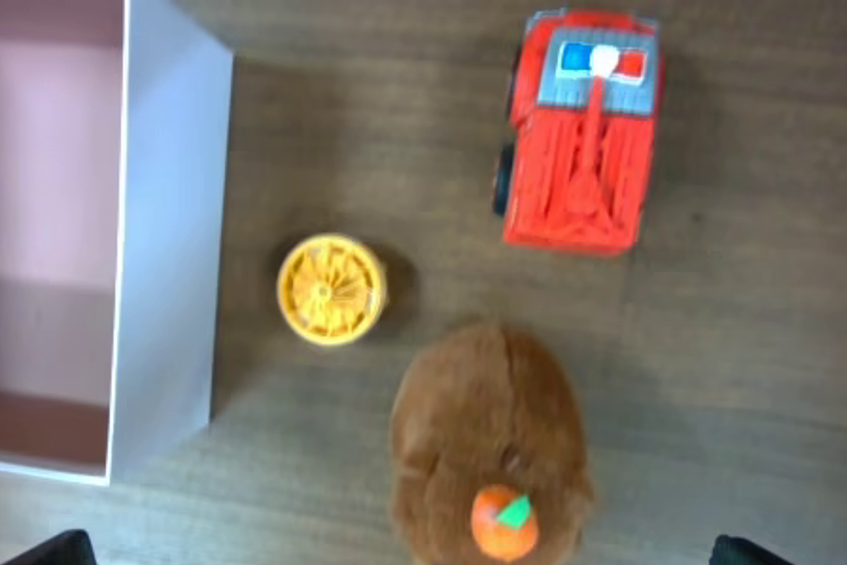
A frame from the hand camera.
Direction to move the gripper sideways, away from the yellow disc near (329, 276): right.
Vertical direction of the brown plush near (484, 414) from the red toy truck near (587, 76) in the frame: down
Horizontal move in the image needed to bring the brown plush near (484, 414) to the yellow disc near (329, 276): left.
The answer for where the brown plush near (484, 414) is vertically in the image relative to the yellow disc near (329, 276) is down.
The red toy truck near (587, 76) lies, in relation to the yellow disc near (329, 276), on the right side of it in the image.
